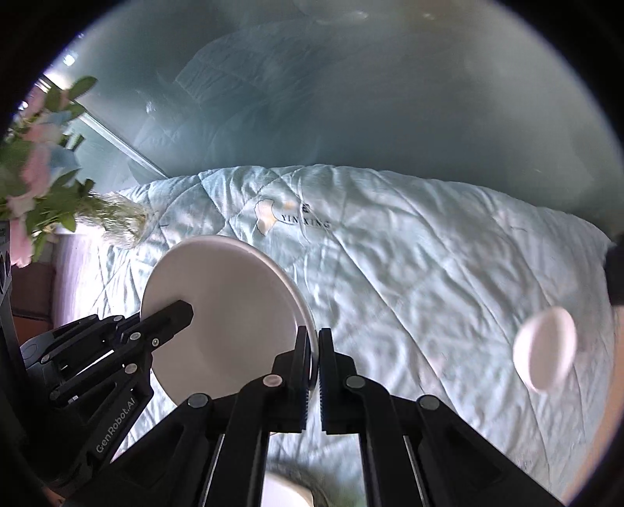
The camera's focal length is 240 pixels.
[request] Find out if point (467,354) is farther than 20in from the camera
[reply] no
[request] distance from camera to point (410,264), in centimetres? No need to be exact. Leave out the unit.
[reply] 25
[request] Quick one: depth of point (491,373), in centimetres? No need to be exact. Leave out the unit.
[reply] 21
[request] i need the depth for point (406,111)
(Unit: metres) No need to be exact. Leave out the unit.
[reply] 0.28
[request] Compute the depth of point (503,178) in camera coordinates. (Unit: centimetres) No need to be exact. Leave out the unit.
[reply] 26
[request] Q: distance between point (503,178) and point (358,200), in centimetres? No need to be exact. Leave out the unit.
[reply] 24
